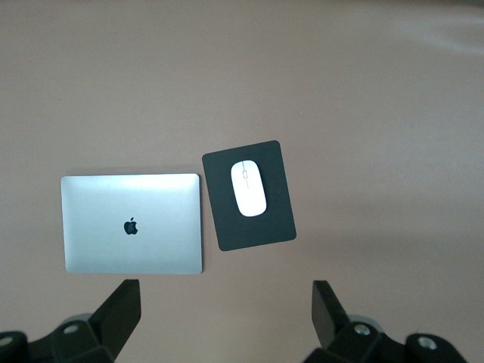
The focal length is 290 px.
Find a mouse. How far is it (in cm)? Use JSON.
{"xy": [247, 185], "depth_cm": 59.1}
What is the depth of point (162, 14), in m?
0.61
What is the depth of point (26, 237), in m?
0.65
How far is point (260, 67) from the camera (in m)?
0.60
